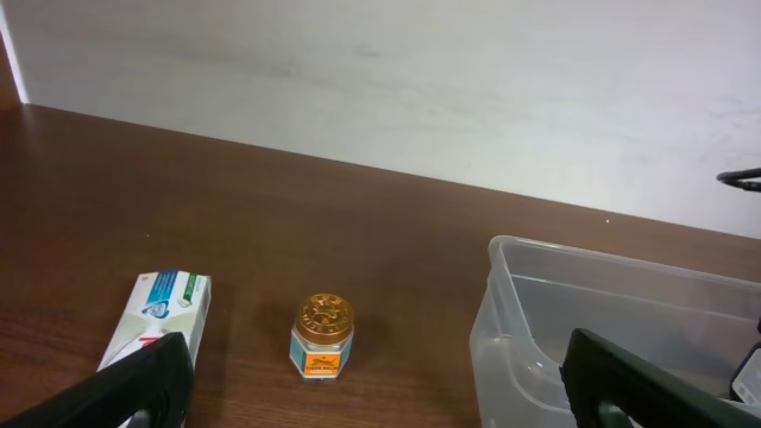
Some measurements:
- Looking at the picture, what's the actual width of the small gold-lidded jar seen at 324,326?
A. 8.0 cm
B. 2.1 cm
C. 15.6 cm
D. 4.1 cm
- D. 4.1 cm
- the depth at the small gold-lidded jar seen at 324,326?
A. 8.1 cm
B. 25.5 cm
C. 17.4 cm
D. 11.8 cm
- B. 25.5 cm
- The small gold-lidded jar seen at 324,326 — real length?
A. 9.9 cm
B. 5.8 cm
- B. 5.8 cm
